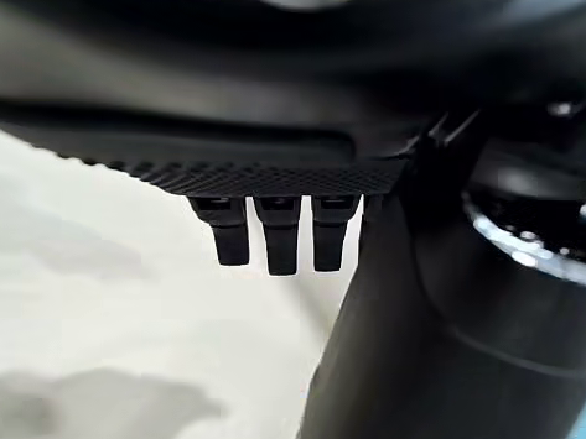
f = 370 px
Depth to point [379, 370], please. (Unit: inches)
2.8 inches

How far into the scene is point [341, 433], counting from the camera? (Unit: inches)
3.2 inches

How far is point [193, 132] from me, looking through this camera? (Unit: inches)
2.6 inches

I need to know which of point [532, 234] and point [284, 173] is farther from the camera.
Point [284, 173]

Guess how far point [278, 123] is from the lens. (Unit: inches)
2.4 inches

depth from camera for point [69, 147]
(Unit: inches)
2.7 inches

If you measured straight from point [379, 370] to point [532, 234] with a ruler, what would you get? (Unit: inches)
1.5 inches

